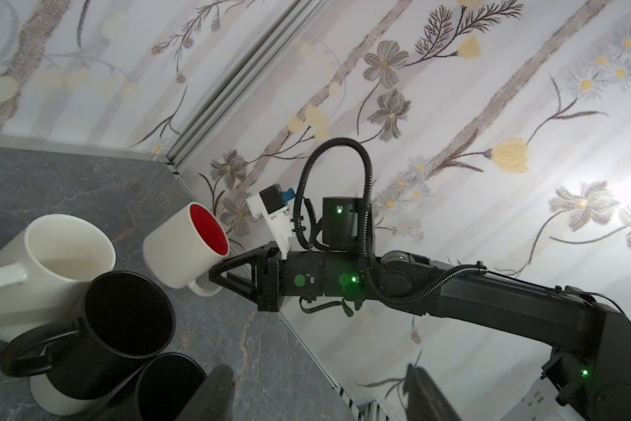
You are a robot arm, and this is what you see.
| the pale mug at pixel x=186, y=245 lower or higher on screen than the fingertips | higher |
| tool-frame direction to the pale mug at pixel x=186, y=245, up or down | down |
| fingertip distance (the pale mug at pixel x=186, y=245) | 369 millimetres |
